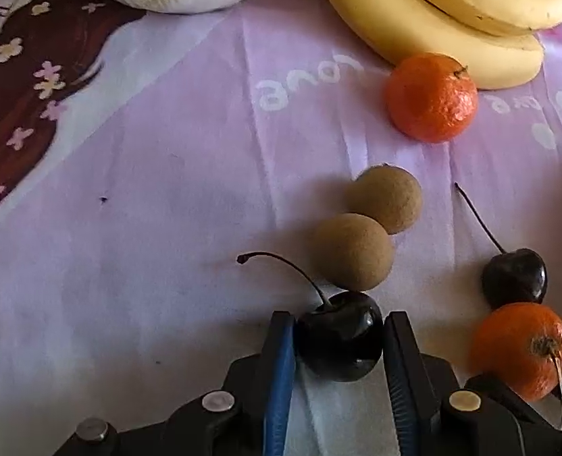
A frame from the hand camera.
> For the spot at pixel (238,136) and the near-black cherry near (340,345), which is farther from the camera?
the spot at pixel (238,136)
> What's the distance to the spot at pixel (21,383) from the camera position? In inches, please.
about 4.1in
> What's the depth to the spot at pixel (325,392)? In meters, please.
about 0.124m
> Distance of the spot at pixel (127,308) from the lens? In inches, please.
about 4.8in
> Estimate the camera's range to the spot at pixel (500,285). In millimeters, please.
about 143mm
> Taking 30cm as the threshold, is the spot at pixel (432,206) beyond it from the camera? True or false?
false
